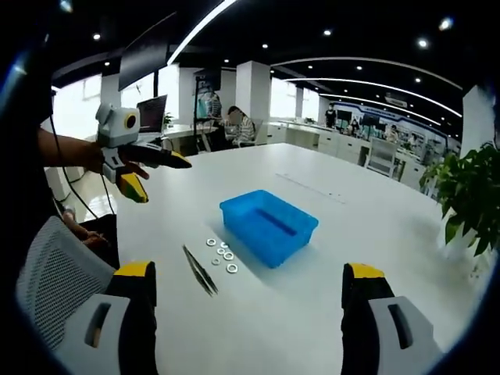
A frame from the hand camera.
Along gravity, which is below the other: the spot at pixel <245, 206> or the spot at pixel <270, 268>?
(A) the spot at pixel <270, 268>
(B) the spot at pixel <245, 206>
(A)
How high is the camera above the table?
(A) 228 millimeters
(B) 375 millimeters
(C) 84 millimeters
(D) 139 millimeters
(A)
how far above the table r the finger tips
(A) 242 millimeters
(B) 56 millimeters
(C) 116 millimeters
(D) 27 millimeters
(C)
